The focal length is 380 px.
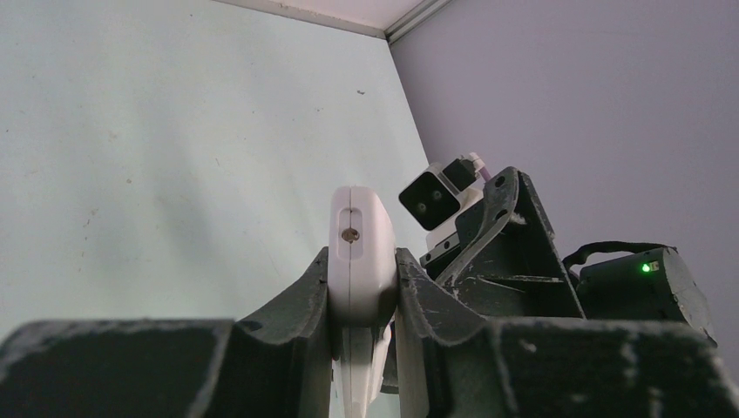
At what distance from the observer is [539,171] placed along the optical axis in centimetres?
73.4

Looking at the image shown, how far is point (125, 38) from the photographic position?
43.1 cm

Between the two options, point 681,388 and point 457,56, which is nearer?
point 681,388

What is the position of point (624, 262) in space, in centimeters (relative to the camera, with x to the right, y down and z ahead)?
(15.9, 3.3, 23.4)

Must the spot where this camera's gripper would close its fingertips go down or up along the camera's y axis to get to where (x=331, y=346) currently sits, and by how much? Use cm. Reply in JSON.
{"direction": "down", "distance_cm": 2.1}

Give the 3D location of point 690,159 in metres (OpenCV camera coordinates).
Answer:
(0.504, -0.079, 0.587)

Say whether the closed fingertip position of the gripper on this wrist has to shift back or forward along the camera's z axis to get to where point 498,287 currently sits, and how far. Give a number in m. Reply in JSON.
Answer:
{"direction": "forward", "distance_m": 0.031}

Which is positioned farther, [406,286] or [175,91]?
[175,91]

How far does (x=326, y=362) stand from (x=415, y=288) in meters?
0.03

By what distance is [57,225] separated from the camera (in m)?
0.34

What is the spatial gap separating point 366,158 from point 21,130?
460mm

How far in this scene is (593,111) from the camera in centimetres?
65.7

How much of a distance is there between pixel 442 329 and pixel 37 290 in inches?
15.70

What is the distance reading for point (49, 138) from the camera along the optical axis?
357 mm

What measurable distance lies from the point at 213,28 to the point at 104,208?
0.969 ft

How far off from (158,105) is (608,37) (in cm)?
69.4

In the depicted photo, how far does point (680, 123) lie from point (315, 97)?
587mm

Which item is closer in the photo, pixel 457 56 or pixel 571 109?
pixel 571 109

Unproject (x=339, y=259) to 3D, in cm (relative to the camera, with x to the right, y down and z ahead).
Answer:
(-0.9, 1.4, 10.8)

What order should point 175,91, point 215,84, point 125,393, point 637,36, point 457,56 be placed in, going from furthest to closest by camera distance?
point 457,56 → point 637,36 → point 215,84 → point 175,91 → point 125,393

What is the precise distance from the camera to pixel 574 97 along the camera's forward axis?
2.201 feet

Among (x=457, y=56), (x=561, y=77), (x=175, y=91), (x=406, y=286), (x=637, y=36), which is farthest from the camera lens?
(x=457, y=56)

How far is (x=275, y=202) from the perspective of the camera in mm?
520

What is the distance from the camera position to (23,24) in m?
0.37

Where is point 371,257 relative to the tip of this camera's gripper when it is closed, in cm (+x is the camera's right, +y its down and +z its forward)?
(0.1, -0.5, -4.0)

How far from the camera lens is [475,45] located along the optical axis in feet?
2.50

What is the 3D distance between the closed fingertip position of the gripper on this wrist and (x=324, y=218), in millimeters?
432
